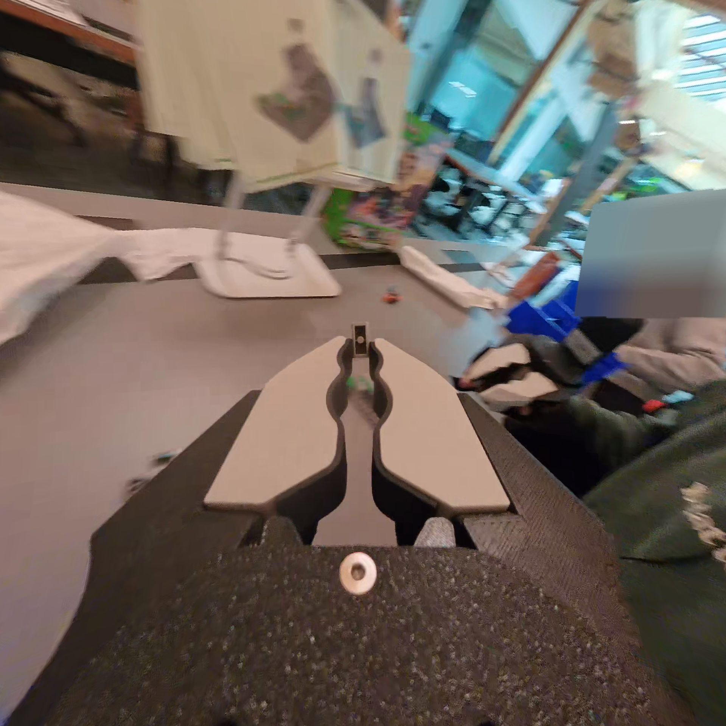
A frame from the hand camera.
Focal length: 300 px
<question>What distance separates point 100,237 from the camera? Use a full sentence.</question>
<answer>From the viewpoint of this photo, point 100,237 is 32.1 cm away.</answer>
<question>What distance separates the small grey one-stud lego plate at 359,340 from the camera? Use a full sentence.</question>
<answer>From the viewpoint of this photo, the small grey one-stud lego plate at 359,340 is 14.0 cm away.</answer>
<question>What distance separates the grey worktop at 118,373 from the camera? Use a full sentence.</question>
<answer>From the viewpoint of this photo, the grey worktop at 118,373 is 29.1 cm away.</answer>
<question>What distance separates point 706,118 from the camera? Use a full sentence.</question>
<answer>From the viewpoint of this photo, point 706,118 is 440.0 cm away.</answer>
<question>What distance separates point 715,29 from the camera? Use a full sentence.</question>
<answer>From the viewpoint of this photo, point 715,29 is 391.0 cm away.</answer>
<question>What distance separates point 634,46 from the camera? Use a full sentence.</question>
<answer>From the viewpoint of this photo, point 634,46 is 433.4 cm away.</answer>
